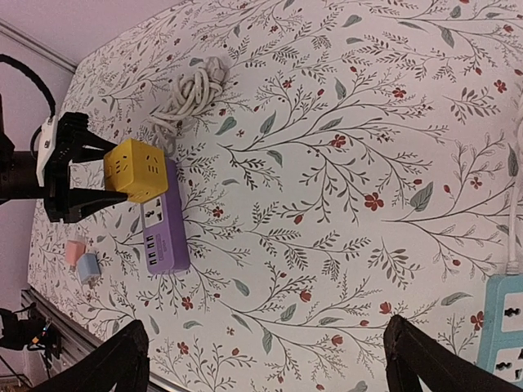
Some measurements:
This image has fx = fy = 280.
**Suppose the photo fades out column by column, beginning on the left. Is the purple power strip gone before the middle of the picture?
[A] yes [B] no**
[A]

**If the gripper is at the image centre, which way, right or left, must it move in the image to reach the cube at (135, 171)?
[A] left [B] right**
[A]

**From the camera's view, if the gripper moved a little rightward, would the space between it and the purple power strip get larger or smaller?
[A] larger [B] smaller**
[A]

